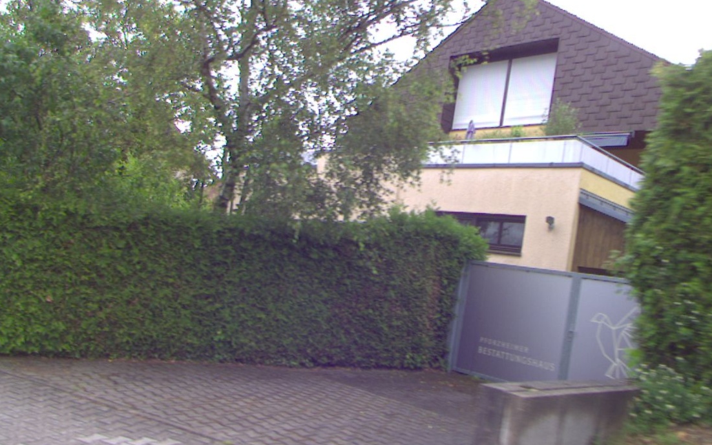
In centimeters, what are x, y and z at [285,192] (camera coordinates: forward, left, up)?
(805, 89, 35)

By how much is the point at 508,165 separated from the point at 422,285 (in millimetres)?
4153

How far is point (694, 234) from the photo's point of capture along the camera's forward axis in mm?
4612

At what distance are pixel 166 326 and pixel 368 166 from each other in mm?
3260

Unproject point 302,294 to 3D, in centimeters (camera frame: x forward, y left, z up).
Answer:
(883, 75, -97)

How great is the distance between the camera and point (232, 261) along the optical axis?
8276mm

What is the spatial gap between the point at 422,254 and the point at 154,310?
4.12m

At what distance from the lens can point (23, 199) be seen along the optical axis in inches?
274

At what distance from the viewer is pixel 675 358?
493 cm

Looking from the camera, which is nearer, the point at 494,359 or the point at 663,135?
the point at 663,135

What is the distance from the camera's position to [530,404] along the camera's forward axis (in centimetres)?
858

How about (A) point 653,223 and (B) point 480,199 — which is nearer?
(A) point 653,223

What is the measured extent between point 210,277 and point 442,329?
4123mm

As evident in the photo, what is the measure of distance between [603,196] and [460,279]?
3.87 metres

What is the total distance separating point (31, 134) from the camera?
7.17 m

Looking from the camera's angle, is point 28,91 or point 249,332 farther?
point 249,332

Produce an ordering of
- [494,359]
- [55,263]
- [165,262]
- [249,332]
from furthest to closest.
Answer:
1. [494,359]
2. [249,332]
3. [165,262]
4. [55,263]

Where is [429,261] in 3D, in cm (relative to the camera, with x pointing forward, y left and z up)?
(997, -116, -60)

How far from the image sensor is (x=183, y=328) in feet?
26.0

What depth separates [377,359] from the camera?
9602mm

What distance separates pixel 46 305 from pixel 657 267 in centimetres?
624

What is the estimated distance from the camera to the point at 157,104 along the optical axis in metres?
7.71

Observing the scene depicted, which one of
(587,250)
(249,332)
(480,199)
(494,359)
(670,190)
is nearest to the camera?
(670,190)
